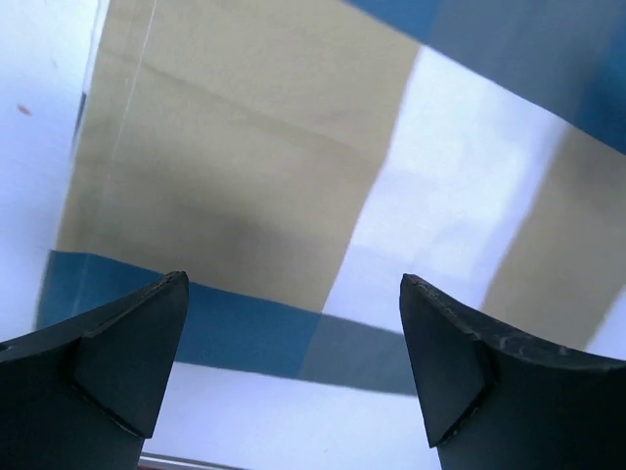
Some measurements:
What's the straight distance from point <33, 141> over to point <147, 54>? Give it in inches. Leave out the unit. 3.1
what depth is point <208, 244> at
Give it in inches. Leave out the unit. 9.9
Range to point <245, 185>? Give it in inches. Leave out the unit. 9.7
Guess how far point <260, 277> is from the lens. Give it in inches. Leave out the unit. 10.6
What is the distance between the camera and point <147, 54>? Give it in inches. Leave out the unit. 8.2
